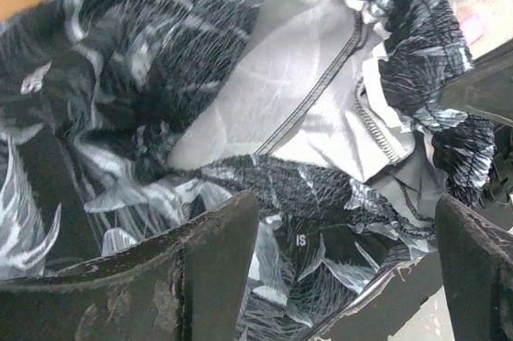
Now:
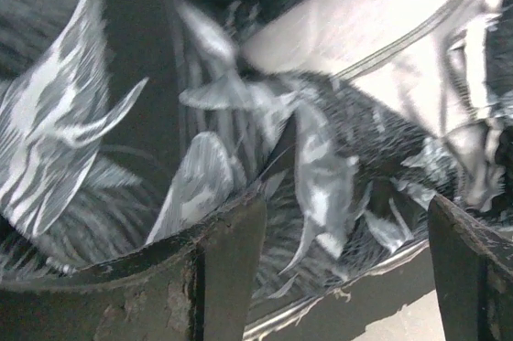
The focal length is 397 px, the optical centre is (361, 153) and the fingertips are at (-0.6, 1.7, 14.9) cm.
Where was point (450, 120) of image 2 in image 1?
[366, 167]
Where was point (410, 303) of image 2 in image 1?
[395, 333]
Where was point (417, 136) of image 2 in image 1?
[345, 181]
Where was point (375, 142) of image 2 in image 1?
[307, 197]
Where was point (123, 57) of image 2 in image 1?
[43, 193]
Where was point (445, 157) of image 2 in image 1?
[370, 191]
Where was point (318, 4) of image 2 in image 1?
[218, 103]
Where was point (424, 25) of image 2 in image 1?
[314, 92]
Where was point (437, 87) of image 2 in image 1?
[346, 137]
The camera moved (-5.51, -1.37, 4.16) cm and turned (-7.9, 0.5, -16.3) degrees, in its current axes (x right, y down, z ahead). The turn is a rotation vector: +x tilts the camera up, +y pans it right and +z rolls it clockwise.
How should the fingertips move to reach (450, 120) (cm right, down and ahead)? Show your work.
Same point in image 1: (366, 167)
Lens distortion: small
With the camera's turn undone = (366, 167) rotated by (7.9, -0.5, 16.3) degrees = (366, 113)
Shift in x = 366 - 450 = -84 px
Pixels from centre = 366 - 361 = 5 px
Depth = (focal length * move right - pixels from centre * move ahead) / shift = (397 * (-5.51) - 5 * 4.16) / (-84) = (-2187.47 - 20.8) / (-84) = -2208.27 / (-84) = 26.3 cm
Right of the camera = (x - centre x) * depth / focal length = (450 - 361) * 26.3 / 397 = 5.9 cm
Down from the camera = (y - centre y) * depth / focal length = (120 - 153) * 26.3 / 397 = -2.2 cm
From the fingertips = (right, down, depth) - fingertips = (5.9, -2.2, 26.3) - (-0.6, 1.7, 14.9) = (6.5, -3.9, 11.4) cm
Between the fingers? no
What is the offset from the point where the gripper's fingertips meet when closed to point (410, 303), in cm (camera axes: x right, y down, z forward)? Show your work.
Same point in image 1: (395, 333)
Lens distortion: small
With the camera's turn undone = (395, 333) rotated by (7.9, -0.5, 16.3) degrees = (348, 273)
Shift in x = 348 - 410 = -62 px
Pixels from centre = 348 - 361 = -13 px
Depth = (focal length * move right - pixels from centre * move ahead) / shift = (397 * (-5.51) - (-13) * 4.16) / (-62) = (-2187.47 - (-54.08)) / (-62) = -2133.39 / (-62) = 34.4 cm
Right of the camera ≈ 4.3 cm
Down from the camera ≈ 13.2 cm
From the fingertips = (right, down, depth) - fingertips = (4.3, 13.2, 34.4) - (-0.6, 1.7, 14.9) = (4.9, 11.5, 19.5) cm
Between the fingers? no
